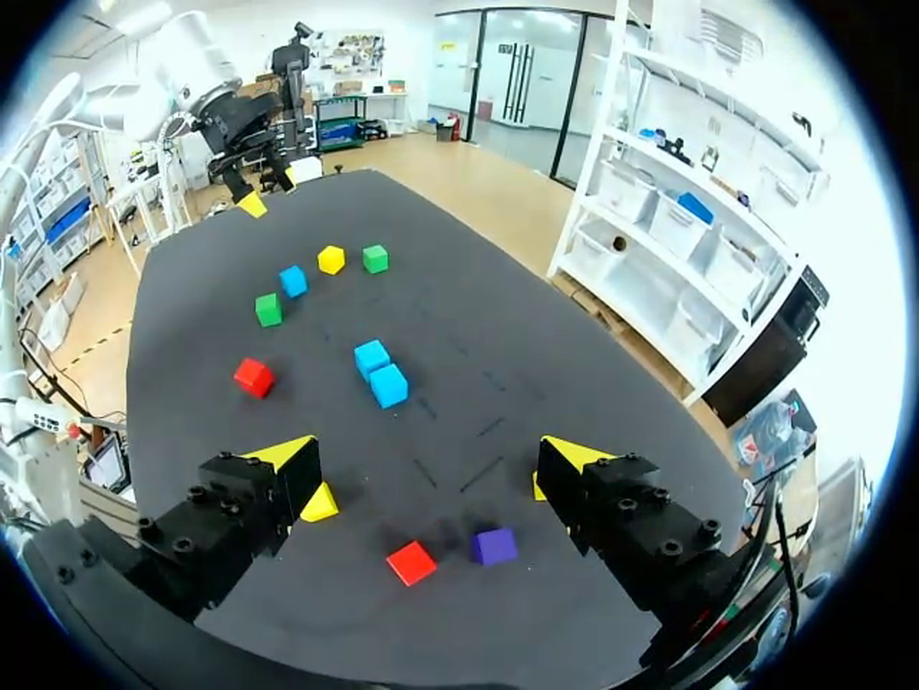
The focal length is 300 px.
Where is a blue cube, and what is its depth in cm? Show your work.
Position in the image: (388, 381)
Edge pixels: (380, 368), (398, 402)
Span in pixels = √((398 - 380)² + (402 - 368)²) = 38 px
Real span ≈ 4.0 cm
Distance = focal length × real span / span in pixels = 300 × 4.0 / 38 = 31.6 cm
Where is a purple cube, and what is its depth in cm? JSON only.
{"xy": [493, 546], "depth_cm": 20.2}
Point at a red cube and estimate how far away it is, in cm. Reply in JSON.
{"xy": [253, 377], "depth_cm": 28.4}
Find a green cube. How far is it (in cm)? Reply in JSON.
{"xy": [375, 255], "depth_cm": 44.3}
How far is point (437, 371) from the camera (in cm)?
35.1
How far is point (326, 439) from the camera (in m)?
0.282
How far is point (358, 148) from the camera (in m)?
3.053
